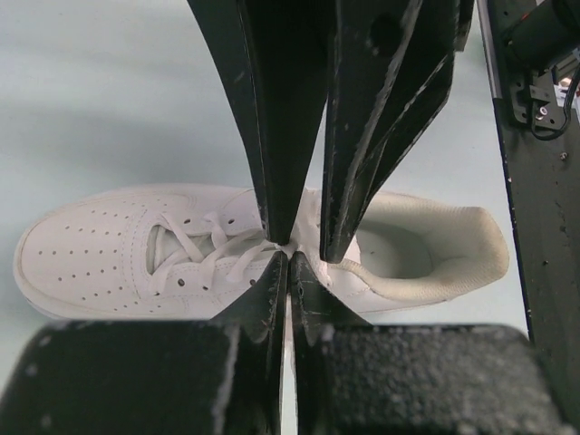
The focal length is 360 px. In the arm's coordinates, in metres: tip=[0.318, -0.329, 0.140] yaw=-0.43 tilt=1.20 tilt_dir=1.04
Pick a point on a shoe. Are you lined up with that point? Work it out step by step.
Shoe: at (418, 253)
Going straight down, the gripper lands at: (249, 293)
Error right in the image ≈ 0.119 m
Error up in the image ≈ 0.028 m
Image right, in the arm's axes = (cos(yaw), sin(yaw)) = (cos(-0.43), sin(-0.43)) = (0.909, -0.417)
Image up, in the arm's axes = (-sin(yaw), cos(yaw)) = (0.417, 0.909)
Move = error right × image right + error up × image up = 0.119 × (0.909, -0.417) + 0.028 × (0.417, 0.909) = (0.120, -0.024) m
Target = tip + move = (0.318, -0.329) + (0.120, -0.024) = (0.438, -0.353) m
Length of the move = √(0.120² + (-0.024)²) = 0.122 m
Lined up (within 0.02 m)? 0.122 ≥ 0.02, so no
